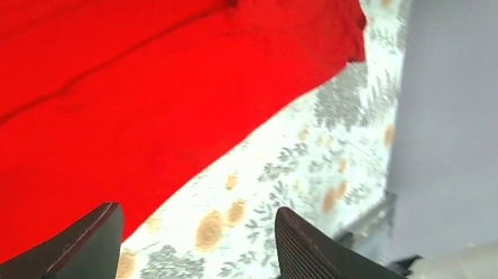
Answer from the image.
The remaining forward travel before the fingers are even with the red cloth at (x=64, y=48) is 139 mm.
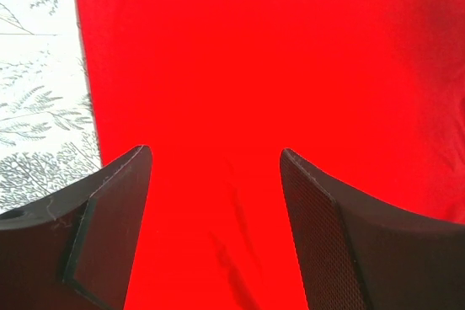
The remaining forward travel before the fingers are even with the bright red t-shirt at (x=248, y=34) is 171 mm.
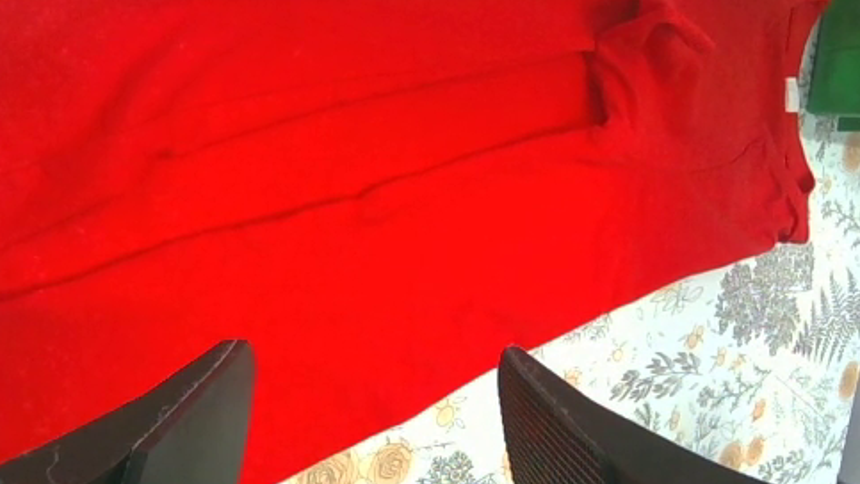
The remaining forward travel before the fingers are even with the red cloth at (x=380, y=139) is 182 mm.
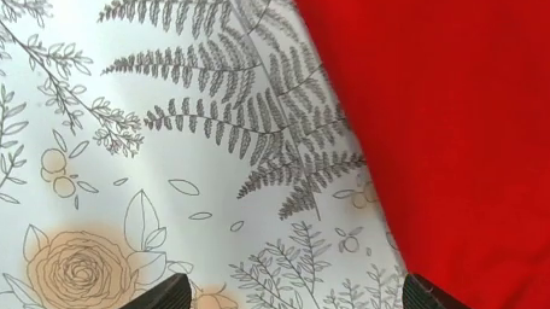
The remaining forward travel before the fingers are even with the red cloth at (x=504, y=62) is 80 mm.
